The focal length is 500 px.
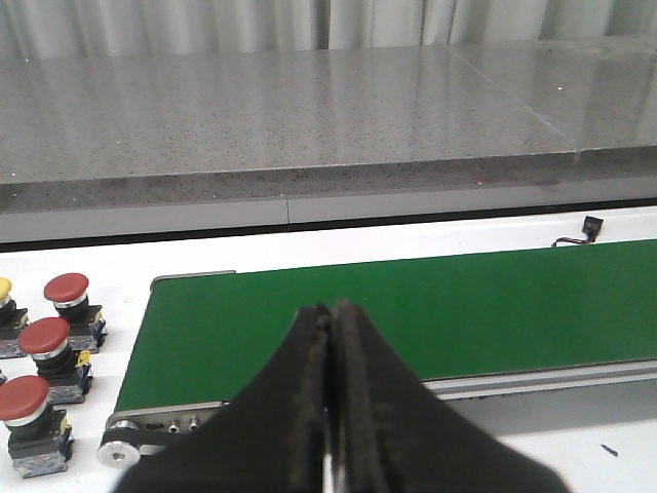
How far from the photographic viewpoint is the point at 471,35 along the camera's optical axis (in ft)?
4.05

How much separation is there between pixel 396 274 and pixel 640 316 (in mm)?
202

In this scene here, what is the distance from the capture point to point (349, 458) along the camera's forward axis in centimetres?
7.4

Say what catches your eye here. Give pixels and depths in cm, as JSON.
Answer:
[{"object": "green conveyor belt", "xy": [411, 307], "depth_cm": 43.6}, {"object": "yellow button", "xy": [5, 293], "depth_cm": 46.1}, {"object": "small black connector", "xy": [592, 223], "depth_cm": 65.0}, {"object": "grey stone-like shelf", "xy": [309, 113], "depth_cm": 79.2}, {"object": "white table", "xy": [123, 269], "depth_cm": 60.7}]

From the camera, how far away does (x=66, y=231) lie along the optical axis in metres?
0.65

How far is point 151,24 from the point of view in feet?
3.75

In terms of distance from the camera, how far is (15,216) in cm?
62.5

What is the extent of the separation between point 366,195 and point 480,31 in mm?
805

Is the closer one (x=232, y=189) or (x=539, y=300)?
(x=539, y=300)

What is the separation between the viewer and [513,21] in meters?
1.24

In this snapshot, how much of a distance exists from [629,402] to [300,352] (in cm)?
44.8

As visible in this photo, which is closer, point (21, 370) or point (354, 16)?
point (21, 370)

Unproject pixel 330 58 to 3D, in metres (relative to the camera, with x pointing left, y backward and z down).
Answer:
(-0.001, -1.114, -0.365)

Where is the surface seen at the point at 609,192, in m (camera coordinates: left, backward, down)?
(-0.384, -0.697, -0.043)

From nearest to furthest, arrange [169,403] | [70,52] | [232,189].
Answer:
[169,403]
[232,189]
[70,52]

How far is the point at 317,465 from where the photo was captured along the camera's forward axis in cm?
6.8

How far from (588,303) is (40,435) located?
444 millimetres

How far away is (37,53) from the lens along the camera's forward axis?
1.13 meters
